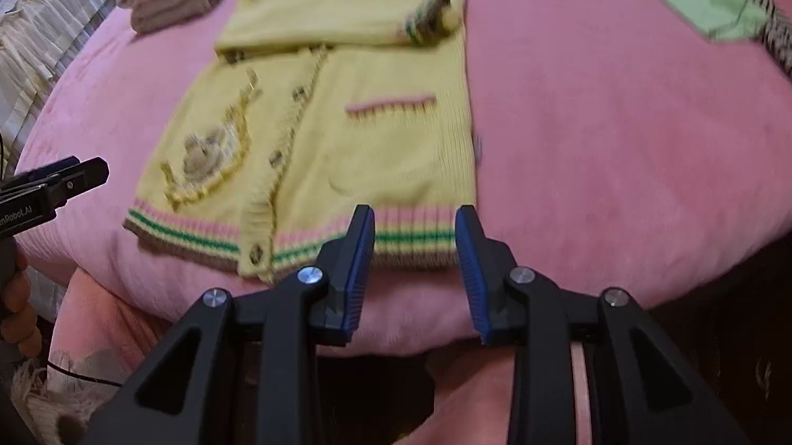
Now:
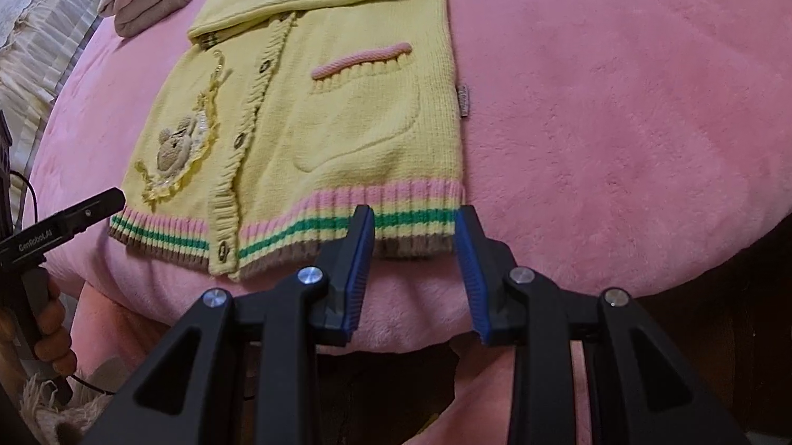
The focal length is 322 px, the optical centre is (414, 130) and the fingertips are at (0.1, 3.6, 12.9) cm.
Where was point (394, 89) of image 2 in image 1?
[423, 132]
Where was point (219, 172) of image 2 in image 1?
[254, 184]
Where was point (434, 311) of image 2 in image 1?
[441, 315]
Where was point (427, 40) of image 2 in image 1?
[449, 92]
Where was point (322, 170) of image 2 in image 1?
[358, 193]
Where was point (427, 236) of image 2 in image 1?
[449, 252]
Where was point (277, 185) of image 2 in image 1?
[313, 201]
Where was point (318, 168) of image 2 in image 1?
[353, 191]
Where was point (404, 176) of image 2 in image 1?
[432, 205]
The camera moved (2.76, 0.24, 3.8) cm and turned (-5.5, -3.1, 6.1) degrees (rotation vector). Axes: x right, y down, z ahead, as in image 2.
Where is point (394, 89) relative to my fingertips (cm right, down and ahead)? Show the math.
Same point in image 1: (423, 132)
Lens distortion: small
Without the rotation = (423, 132) rotated by (5.5, 3.1, -6.1) degrees = (439, 99)
Disparity in x = 439 - 394 = 45 px
Pixels from centre = 439 - 414 = 25 px
Depth = (focal length * move right - pixels from centre * move ahead) / disparity = (322 * 2.76 - 25 * 3.8) / 45 = (888.72 - 95) / 45 = 793.72 / 45 = 17.6 cm
Right of the camera = (x - centre x) * depth / focal length = (394 - 414) * 17.6 / 322 = -1.1 cm
Down from the camera = (y - centre y) * depth / focal length = (89 - 130) * 17.6 / 322 = -2.2 cm
Offset = (right, down, depth) - fingertips = (-1.1, -2.2, 17.6) - (0.1, 3.6, 12.9) = (-1.2, -5.8, 4.7) cm
Between the fingers? no
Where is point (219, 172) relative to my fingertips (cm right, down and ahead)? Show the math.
Same point in image 1: (254, 184)
Lens distortion: too large to triangulate
Estimated depth: about 18.4 cm
Right of the camera: about -12.9 cm
Down from the camera: about 2.8 cm
Offset = (right, down, depth) - fingertips = (-12.9, 2.8, 18.4) - (0.1, 3.6, 12.9) = (-13.0, -0.8, 5.5) cm
Between the fingers? no
